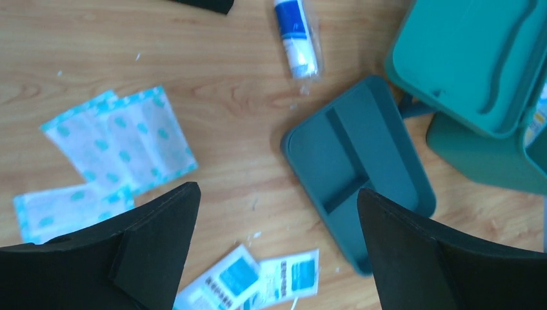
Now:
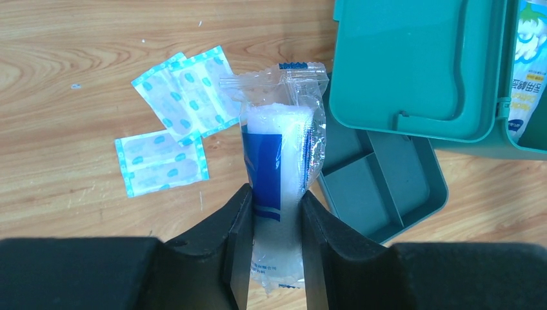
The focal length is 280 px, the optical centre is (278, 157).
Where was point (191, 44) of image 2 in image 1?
[124, 81]
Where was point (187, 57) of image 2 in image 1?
[119, 96]
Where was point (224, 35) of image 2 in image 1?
[167, 73]
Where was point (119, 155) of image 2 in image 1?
[19, 216]
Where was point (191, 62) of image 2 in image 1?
[123, 103]
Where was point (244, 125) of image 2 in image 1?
moved
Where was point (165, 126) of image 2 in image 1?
[85, 180]
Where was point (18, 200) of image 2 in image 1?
out of view
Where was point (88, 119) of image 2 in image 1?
out of view
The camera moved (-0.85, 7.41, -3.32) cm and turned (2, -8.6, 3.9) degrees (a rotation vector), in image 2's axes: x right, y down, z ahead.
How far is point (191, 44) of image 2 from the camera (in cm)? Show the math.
Match in image 1: (124, 81)
Lens distortion: small
Corrected for the turn = (124, 81) rotated by (-2, 8.6, -3.9) degrees = (172, 105)
Shift in y = 105 − 44 = 61 px
Pixels from centre = 105 − 157 = -52 px
Depth = (focal length × move down − pixels from centre × move ahead) ÷ shift = (280 × 7.41 − (-52) × (-3.32)) ÷ 61 = (2074.8 − 172.64) ÷ 61 = 1902.16 ÷ 61 = 31.2 cm
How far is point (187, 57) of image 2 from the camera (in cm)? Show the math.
Match in image 1: (119, 96)
Lens distortion: small
Corrected for the turn = (119, 96) rotated by (-2, 8.6, -3.9) degrees = (168, 119)
Shift in y = 119 − 57 = 62 px
Pixels from centre = 119 − 157 = -38 px
Depth = (focal length × move down − pixels from centre × move ahead) ÷ shift = (280 × 7.41 − (-38) × (-3.32)) ÷ 62 = (2074.8 − 126.16) ÷ 62 = 1948.64 ÷ 62 = 31.4 cm
